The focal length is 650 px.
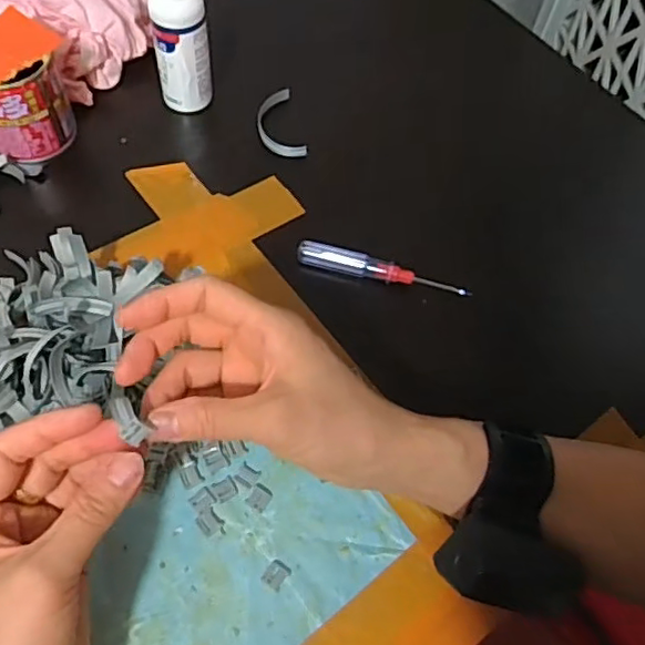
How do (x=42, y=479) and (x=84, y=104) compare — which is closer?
(x=42, y=479)

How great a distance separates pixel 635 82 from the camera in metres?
0.746

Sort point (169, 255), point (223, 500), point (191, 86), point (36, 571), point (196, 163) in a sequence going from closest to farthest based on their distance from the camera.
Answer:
point (36, 571), point (223, 500), point (169, 255), point (191, 86), point (196, 163)

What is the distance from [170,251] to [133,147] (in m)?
0.138

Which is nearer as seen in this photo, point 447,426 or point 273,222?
point 447,426

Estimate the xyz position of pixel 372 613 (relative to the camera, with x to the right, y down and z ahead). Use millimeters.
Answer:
(27, 157, 349)

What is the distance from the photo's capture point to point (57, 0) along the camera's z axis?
488 mm

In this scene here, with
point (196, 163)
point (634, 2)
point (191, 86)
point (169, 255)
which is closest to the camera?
point (169, 255)

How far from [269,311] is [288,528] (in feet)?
0.439

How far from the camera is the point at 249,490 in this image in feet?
1.228

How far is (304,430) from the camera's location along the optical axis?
11.56 inches

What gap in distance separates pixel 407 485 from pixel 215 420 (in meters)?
0.099

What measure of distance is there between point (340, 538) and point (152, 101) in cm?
38.0

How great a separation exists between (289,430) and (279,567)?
105 millimetres

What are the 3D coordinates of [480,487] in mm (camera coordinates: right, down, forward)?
(79, 82, 323)

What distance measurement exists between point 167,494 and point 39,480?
85mm

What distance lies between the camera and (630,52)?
0.751 m

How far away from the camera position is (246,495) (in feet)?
1.222

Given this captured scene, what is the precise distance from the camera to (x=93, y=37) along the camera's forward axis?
19.78 inches

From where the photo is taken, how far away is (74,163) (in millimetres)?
530

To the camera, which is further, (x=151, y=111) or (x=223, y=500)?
(x=151, y=111)

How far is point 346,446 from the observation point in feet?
0.988

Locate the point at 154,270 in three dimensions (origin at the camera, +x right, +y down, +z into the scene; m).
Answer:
(-0.103, -0.032, 0.398)
